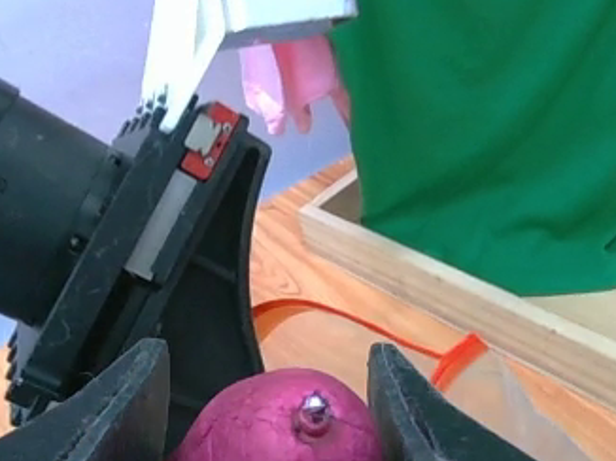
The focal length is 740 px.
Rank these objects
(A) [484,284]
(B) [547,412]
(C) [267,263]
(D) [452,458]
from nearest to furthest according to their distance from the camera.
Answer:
(D) [452,458], (B) [547,412], (A) [484,284], (C) [267,263]

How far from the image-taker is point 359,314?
64.5 centimetres

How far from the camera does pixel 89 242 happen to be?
0.180 m

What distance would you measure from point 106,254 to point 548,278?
0.504 metres

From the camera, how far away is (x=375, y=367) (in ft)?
0.438

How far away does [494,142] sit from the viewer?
0.587 metres

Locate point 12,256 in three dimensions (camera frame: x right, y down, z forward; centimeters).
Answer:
(-7.4, 0.6, 18.3)

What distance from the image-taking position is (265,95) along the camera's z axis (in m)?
0.519

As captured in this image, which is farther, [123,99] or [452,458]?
[123,99]

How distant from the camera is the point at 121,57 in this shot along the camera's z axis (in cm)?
72.0

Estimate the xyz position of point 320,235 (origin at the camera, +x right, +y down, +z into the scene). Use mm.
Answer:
(12, 5, 697)

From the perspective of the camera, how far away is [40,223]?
18.3cm

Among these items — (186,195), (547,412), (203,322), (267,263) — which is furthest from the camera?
(267,263)

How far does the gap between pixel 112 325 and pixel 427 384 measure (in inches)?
4.09

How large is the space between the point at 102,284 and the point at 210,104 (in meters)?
0.053

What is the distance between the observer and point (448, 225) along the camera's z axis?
0.650 meters

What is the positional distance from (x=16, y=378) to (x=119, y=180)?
0.057 metres

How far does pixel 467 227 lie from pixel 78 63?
39.1 centimetres

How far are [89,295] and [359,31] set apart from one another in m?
0.378

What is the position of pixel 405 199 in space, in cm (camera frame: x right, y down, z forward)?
(8.4, -2.6, 63.7)

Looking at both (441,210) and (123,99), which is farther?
(123,99)

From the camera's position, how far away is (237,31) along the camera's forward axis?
199 millimetres
